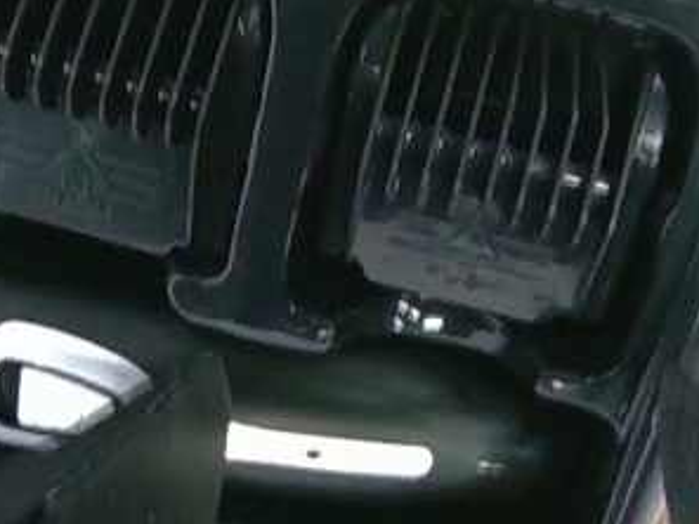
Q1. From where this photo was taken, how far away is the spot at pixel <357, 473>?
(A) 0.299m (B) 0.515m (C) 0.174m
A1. C

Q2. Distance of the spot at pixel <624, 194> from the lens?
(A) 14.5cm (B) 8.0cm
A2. A

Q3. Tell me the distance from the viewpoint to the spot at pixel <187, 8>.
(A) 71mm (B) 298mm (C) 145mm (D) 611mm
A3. C

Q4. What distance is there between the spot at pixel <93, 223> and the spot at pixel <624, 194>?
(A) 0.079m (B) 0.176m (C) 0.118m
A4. A

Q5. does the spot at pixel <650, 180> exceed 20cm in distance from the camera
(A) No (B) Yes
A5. A

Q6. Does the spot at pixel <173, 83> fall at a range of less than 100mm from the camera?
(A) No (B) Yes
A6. A

